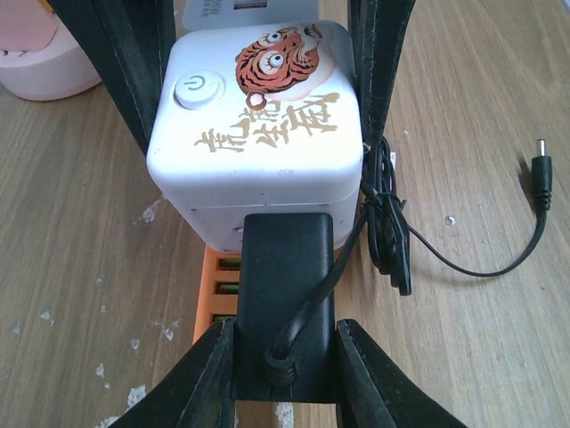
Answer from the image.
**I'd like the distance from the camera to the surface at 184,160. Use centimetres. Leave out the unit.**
9

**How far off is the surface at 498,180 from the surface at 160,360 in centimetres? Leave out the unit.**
18

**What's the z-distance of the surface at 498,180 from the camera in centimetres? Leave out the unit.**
18

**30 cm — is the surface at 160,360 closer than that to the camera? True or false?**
True.

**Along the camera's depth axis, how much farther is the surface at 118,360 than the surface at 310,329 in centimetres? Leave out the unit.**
7

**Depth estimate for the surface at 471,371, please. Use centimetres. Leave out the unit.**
14

